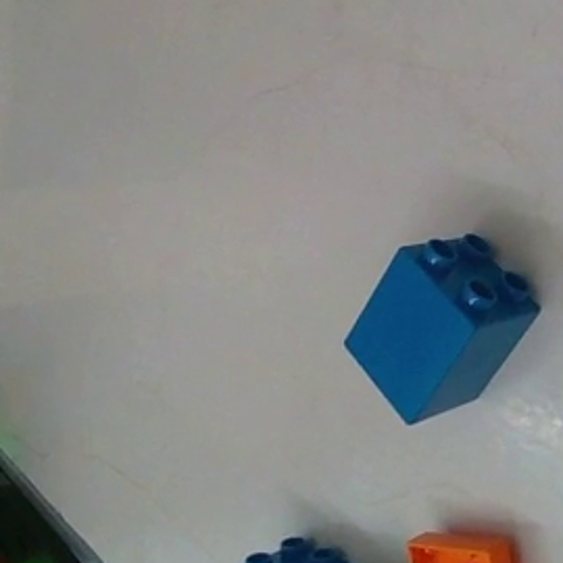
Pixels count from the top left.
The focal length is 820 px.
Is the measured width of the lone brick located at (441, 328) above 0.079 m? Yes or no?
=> No
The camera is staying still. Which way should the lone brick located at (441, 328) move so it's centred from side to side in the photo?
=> Left
